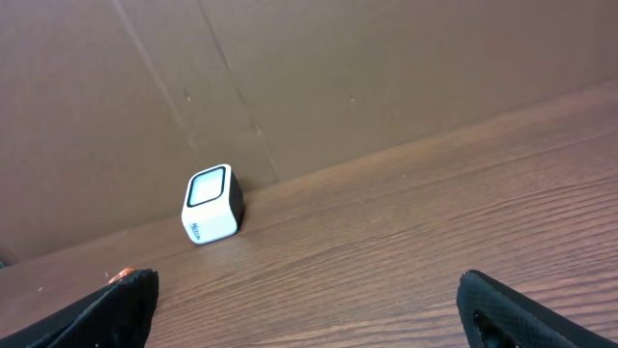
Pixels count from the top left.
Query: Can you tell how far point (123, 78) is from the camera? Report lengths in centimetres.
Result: 60.3 centimetres
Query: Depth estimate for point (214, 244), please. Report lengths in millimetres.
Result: 536 millimetres
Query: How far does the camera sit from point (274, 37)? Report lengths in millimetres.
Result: 554 millimetres
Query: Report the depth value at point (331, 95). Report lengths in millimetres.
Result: 593 millimetres
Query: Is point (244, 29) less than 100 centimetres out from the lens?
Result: Yes
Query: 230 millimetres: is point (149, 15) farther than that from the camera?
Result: Yes
